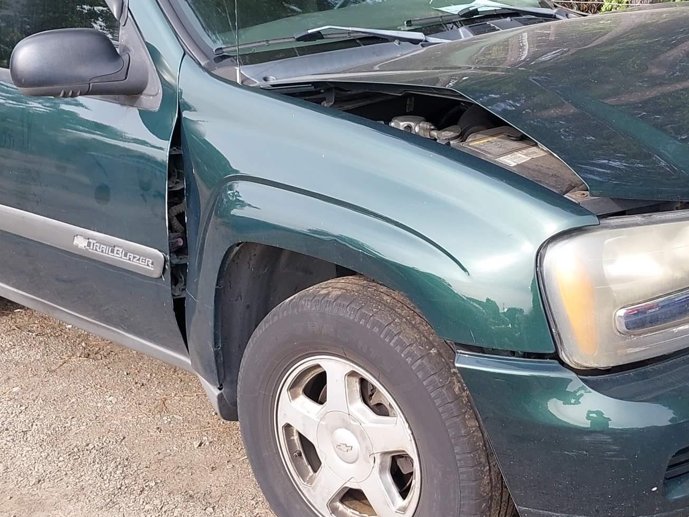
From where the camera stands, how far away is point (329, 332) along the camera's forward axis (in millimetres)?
2678

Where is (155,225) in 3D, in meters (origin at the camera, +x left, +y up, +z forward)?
(0.57, 0.10, 3.15)

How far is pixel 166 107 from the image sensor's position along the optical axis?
10.1ft

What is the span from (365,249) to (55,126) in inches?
53.8

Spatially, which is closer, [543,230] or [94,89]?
[543,230]

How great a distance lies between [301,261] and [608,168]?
1.03 meters

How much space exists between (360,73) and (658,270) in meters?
1.02

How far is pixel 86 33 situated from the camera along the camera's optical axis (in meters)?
3.03

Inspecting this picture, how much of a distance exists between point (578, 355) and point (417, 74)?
0.90 metres

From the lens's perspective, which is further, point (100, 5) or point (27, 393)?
point (27, 393)

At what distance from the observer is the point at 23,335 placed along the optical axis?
16.1ft

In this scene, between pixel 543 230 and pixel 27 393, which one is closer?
pixel 543 230

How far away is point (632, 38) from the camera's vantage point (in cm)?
305

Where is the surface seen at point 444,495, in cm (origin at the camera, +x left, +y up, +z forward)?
(-24, -58, 257)

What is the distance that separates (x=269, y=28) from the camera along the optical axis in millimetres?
3270

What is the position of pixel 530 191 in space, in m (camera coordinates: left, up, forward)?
(-0.43, 0.15, 2.40)

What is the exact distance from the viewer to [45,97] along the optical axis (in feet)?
11.2

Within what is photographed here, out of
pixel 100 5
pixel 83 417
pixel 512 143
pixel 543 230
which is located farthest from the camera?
pixel 83 417

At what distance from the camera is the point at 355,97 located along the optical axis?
3.01 meters

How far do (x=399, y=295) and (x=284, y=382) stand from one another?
0.47 meters

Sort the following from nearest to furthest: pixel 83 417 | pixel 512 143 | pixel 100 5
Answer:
pixel 512 143 → pixel 100 5 → pixel 83 417

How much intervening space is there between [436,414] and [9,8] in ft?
7.24

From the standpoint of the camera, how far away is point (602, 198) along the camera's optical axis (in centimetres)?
245
